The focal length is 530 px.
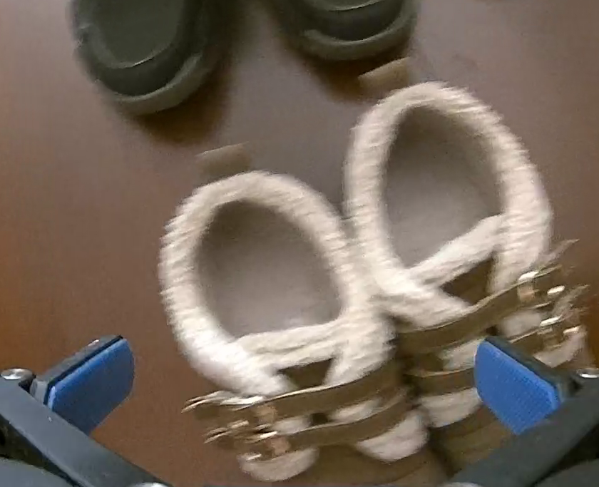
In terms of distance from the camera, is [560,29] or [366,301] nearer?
[366,301]

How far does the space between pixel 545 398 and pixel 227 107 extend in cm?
29.1

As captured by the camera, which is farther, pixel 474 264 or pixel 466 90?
pixel 466 90

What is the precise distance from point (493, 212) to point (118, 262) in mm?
237

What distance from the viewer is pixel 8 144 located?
0.36m

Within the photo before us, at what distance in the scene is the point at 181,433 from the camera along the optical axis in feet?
1.04

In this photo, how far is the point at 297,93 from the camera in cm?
33.6

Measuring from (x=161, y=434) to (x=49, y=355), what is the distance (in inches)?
3.87

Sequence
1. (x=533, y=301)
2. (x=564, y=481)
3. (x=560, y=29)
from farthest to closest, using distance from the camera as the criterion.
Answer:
(x=560, y=29), (x=533, y=301), (x=564, y=481)

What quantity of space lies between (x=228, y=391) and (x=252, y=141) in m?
0.17

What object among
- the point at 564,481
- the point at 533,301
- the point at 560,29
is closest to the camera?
the point at 564,481

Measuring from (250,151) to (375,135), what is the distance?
0.11m

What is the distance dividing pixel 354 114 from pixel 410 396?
0.595 ft

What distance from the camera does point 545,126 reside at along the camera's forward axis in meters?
0.31

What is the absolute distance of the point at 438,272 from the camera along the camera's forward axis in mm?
222

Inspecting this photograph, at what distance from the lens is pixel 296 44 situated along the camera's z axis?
1.116 feet

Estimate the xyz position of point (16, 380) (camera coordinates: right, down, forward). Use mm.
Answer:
(-56, 28, 92)

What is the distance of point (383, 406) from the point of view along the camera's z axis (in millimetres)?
227

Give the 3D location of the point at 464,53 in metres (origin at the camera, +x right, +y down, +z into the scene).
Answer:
(0.111, -0.127, 0.325)

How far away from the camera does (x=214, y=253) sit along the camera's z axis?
0.26m

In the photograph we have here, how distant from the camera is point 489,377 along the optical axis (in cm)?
12.3

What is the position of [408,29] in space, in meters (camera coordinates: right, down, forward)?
(0.074, -0.144, 0.332)

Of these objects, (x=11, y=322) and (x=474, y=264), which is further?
(x=11, y=322)
